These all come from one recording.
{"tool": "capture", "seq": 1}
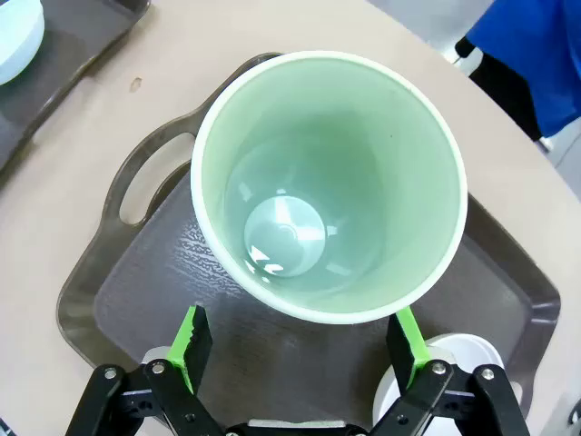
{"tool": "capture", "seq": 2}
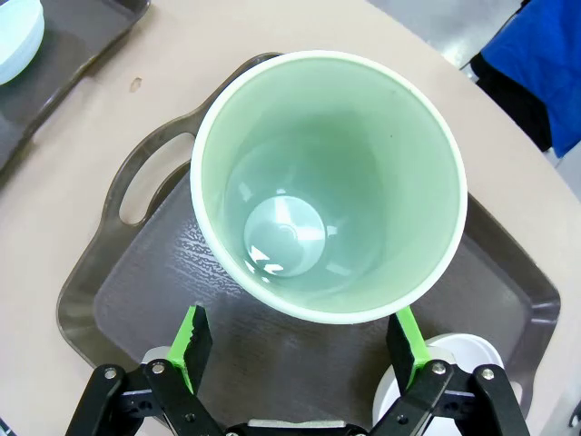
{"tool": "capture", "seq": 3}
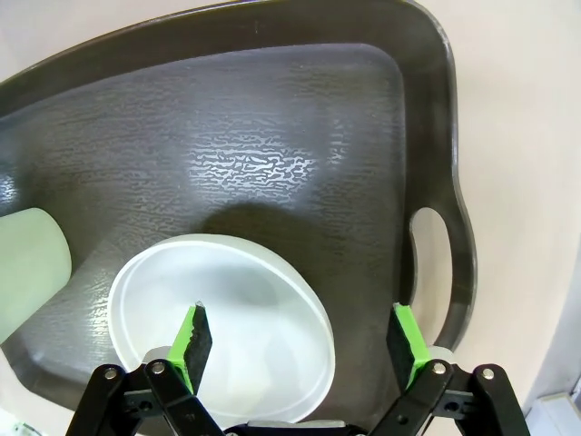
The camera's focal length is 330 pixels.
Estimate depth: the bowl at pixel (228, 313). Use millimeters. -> Estimated at 169 mm.
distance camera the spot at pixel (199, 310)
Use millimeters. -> I'd say 132 mm.
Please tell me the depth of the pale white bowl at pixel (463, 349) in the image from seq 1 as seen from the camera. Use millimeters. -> 205 mm, roughly.
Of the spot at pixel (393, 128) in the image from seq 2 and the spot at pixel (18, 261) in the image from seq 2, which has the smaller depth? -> The spot at pixel (393, 128) in the image from seq 2 is the nearer one.
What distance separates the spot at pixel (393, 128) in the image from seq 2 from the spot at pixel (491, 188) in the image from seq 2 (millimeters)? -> I get 236 mm.
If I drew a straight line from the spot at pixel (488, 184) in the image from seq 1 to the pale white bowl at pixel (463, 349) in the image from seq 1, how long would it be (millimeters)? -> Approximately 173 mm.
